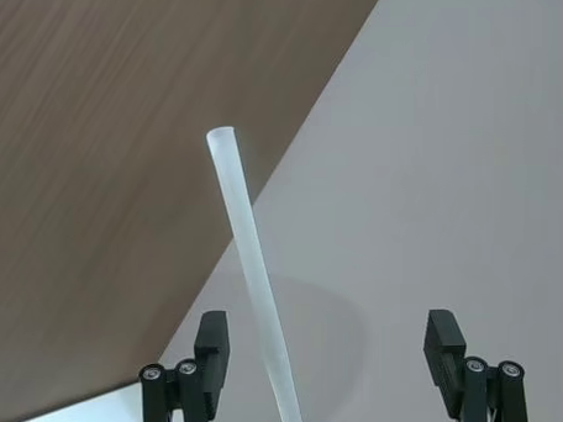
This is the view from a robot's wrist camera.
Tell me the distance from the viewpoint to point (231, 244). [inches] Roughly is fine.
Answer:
29
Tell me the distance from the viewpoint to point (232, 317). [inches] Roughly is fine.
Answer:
28
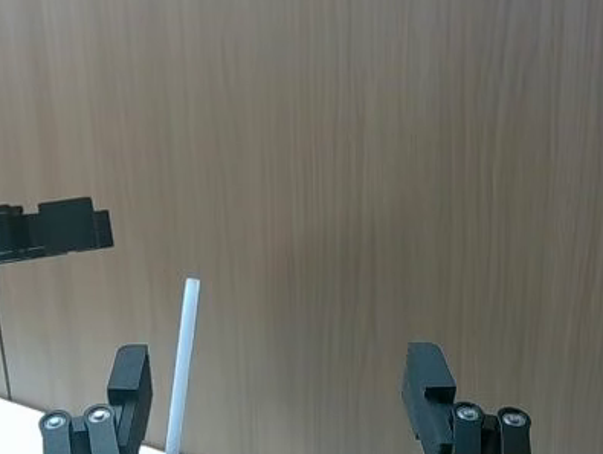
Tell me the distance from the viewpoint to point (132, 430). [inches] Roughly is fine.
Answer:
6
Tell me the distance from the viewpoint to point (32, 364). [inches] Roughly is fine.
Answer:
25
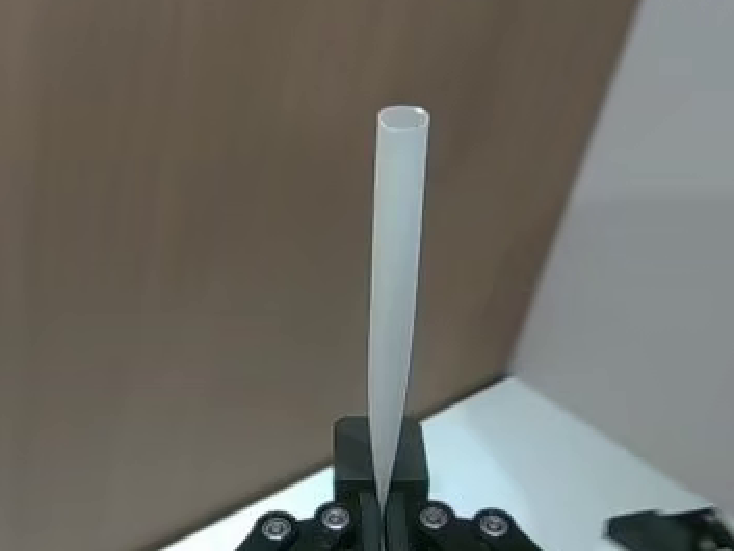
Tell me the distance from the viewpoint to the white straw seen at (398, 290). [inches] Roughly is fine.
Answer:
6
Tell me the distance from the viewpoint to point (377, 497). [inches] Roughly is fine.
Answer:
6
